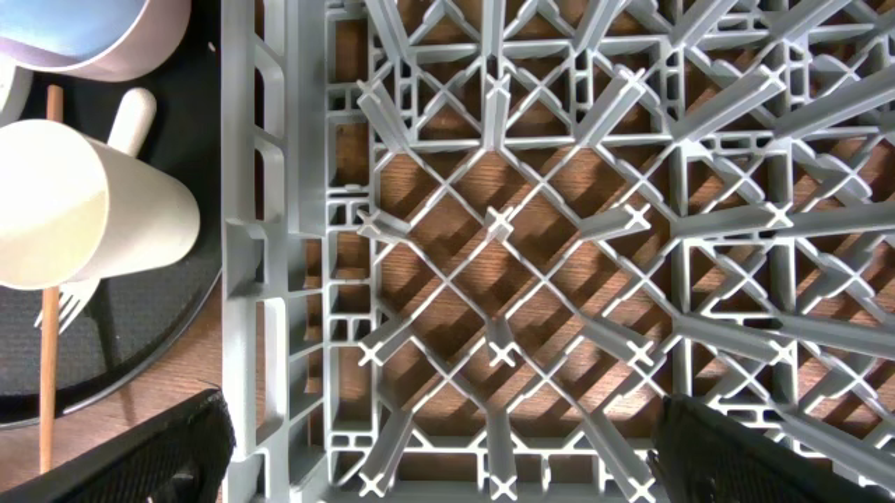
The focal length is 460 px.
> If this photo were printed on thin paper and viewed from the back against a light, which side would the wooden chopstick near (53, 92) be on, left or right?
Right
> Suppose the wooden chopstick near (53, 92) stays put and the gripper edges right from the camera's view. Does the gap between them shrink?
No
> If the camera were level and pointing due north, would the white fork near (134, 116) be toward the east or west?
West
